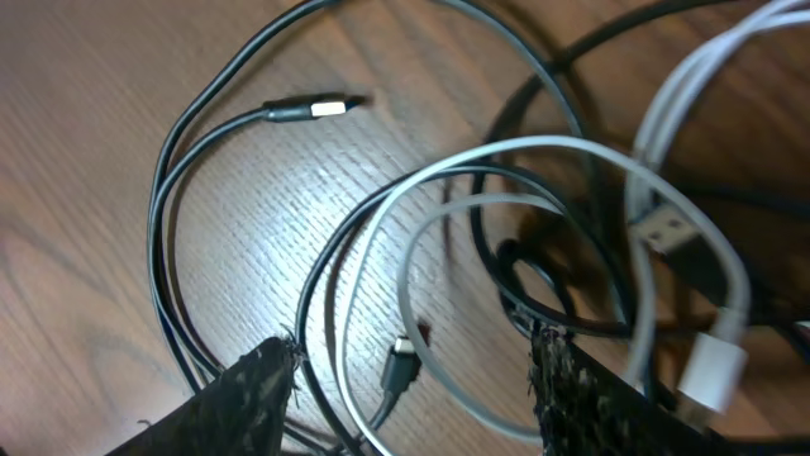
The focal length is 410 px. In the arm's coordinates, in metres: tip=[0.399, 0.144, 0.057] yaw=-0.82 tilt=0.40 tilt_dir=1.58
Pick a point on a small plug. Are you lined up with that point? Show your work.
Small plug: pixel (299, 108)
Going straight down, the gripper lands at: (453, 288)
Gap right in the picture ≈ -0.058 m
Gap up in the picture ≈ 0.068 m
Picture right, in the arm's axes = (cos(yaw), sin(yaw)) = (cos(-0.82), sin(-0.82)) = (0.682, -0.731)
Picture up, in the arm's axes = (-sin(yaw), cos(yaw)) = (0.731, 0.682)
Move = gap right × picture right + gap up × picture up = -0.058 × (0.682, -0.731) + 0.068 × (0.731, 0.682) = (0.010, 0.089) m
Goal = tip + move = (0.399, 0.144) + (0.010, 0.089) = (0.409, 0.233) m
Length of the move = √(0.010² + 0.089²) = 0.090 m
Lined up (within 0.02 m)? 0.090 ≥ 0.02, so no
